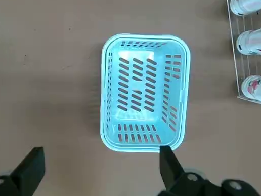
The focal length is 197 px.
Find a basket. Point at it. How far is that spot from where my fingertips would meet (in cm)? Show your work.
Where the fingertips would meet: pixel (103, 147), depth ≈ 15.6 cm
Basket: pixel (144, 91), depth ≈ 59.8 cm
Forward = object depth − fingertip depth = 59.8 − 15.6 = 44.2 cm
Right of the fingertips ≈ 10.0 cm
Down from the fingertips ≈ -1.6 cm
Distance = √(forward² + right² + down²) = √(44.2² + 10.0² + (-1.6)²) = 45.3 cm
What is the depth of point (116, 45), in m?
0.57
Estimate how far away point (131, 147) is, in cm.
46.1
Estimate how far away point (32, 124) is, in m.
0.61
